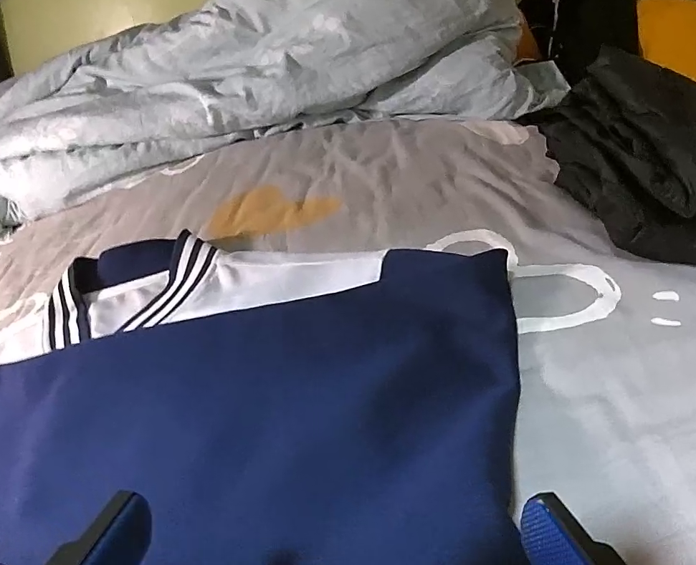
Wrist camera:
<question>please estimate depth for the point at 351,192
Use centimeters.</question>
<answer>43.5 centimeters, roughly.</answer>
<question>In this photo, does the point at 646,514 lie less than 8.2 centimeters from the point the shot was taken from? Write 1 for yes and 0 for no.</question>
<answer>0</answer>
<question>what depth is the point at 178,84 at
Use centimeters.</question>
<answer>Looks like 59.1 centimeters.</answer>
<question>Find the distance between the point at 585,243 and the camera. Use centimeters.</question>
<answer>Close to 29.2 centimeters.</answer>
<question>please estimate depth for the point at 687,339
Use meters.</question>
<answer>0.201 meters, roughly.</answer>
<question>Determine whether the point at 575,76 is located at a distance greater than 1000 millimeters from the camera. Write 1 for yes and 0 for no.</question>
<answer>0</answer>
